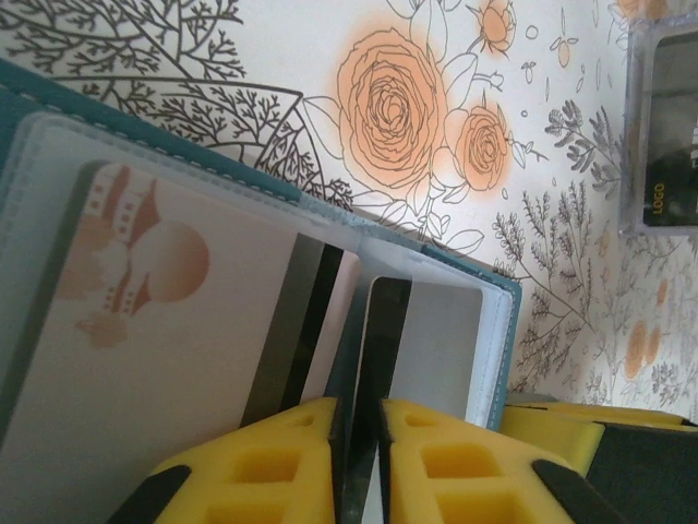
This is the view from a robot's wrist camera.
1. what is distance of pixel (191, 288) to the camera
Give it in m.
About 0.070 m from the camera.
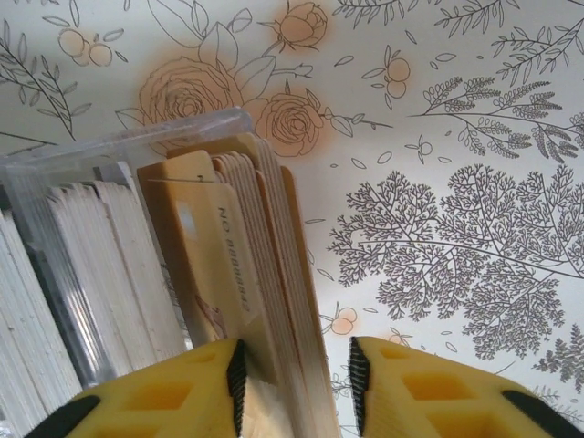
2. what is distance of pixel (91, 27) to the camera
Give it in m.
About 0.133 m from the camera.
